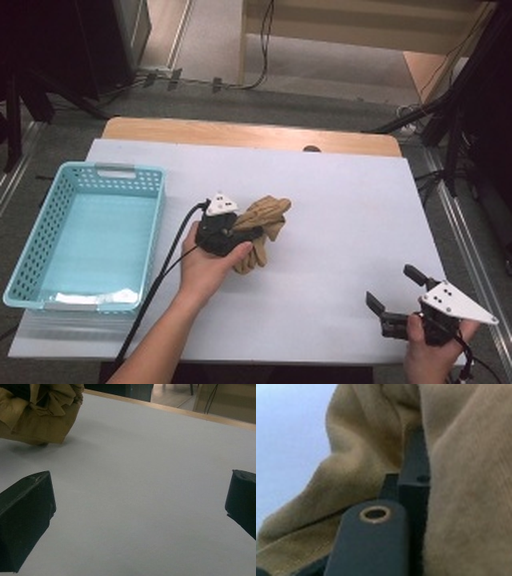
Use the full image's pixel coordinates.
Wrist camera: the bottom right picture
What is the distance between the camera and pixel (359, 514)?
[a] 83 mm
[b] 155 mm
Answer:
[a]
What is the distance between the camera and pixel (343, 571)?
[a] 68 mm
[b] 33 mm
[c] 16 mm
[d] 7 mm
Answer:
[a]
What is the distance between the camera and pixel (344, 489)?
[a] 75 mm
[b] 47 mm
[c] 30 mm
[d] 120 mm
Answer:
[d]
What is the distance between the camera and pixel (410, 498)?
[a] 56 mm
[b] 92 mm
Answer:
[b]
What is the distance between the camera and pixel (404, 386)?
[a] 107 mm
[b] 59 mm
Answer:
[a]
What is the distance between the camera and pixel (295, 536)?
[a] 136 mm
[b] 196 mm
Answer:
[a]
